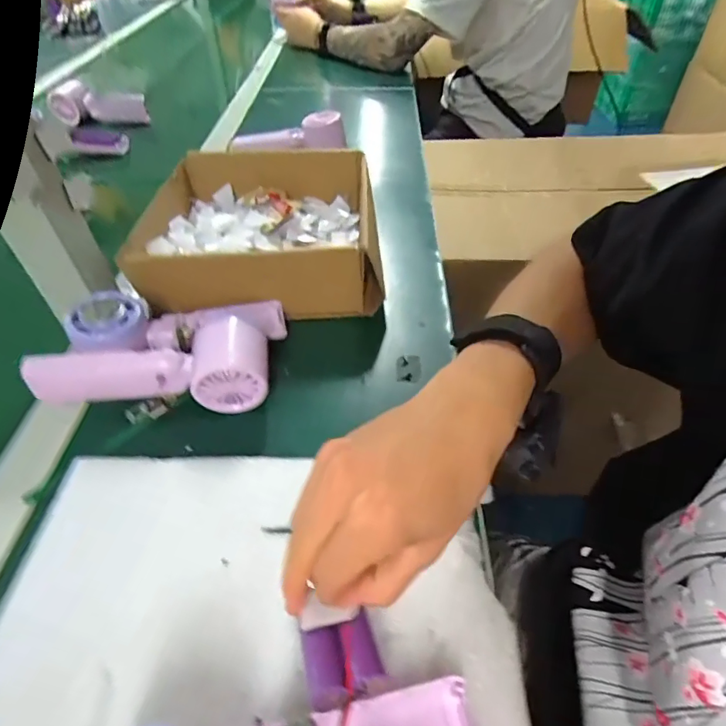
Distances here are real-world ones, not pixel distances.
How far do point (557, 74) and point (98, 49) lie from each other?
1191 mm

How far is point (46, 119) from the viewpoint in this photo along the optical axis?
0.693 meters

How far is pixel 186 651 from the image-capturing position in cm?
24.7

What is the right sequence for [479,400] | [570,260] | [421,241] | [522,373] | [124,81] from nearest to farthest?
[479,400], [522,373], [570,260], [421,241], [124,81]

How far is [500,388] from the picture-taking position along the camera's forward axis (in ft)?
0.783

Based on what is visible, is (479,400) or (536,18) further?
(536,18)

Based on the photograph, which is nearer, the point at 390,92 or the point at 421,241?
the point at 421,241

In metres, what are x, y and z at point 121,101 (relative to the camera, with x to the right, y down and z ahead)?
(-0.391, -0.422, 0.754)

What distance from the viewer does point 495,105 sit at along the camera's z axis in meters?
1.077

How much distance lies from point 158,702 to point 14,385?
51.9cm

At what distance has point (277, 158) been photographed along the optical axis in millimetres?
518

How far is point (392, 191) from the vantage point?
632 mm

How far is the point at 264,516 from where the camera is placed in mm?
298

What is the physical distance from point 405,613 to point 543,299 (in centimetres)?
23.6

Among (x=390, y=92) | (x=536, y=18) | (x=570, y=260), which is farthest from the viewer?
(x=536, y=18)

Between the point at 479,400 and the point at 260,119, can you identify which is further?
the point at 260,119

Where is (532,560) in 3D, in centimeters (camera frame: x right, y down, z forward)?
(16.0, 18.7, 44.1)

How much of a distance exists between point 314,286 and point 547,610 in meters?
0.353

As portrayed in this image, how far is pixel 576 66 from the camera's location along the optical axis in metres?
1.318

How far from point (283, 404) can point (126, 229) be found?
2.076ft

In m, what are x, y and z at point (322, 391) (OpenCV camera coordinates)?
(-0.033, 0.023, 0.382)

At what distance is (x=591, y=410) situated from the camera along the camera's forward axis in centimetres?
92.2

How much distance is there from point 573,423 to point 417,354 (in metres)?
0.658
